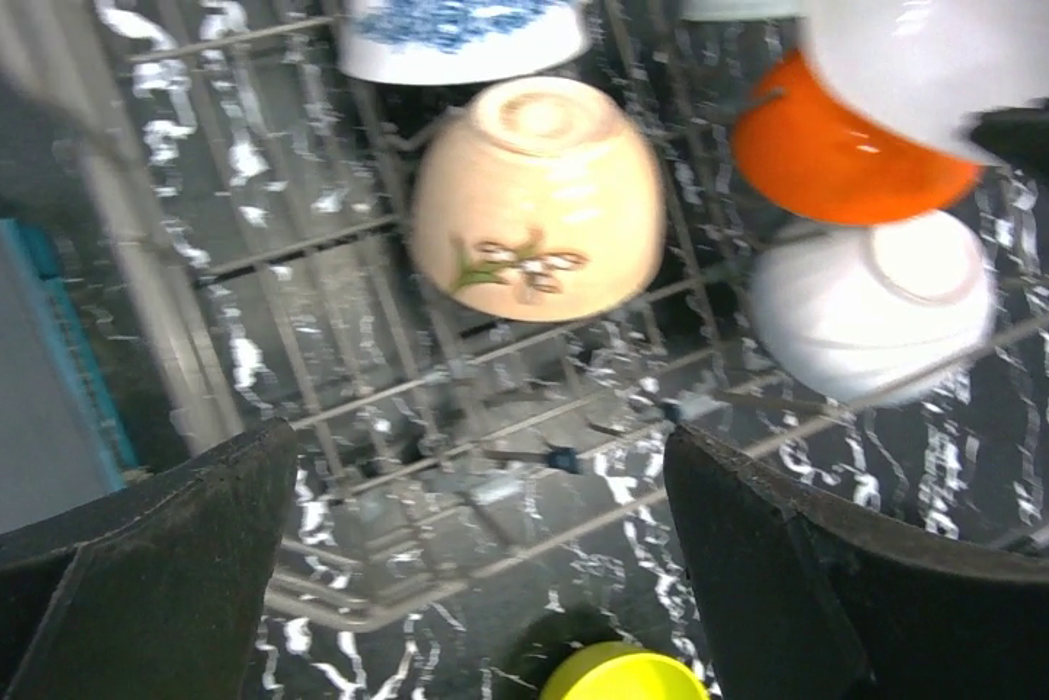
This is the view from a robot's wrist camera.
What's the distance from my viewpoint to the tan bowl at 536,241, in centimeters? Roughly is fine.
24 cm
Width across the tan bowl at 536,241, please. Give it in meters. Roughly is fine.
0.11 m
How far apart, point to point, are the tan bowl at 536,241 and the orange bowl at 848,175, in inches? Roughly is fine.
6 in
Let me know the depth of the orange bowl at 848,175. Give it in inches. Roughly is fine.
11 in
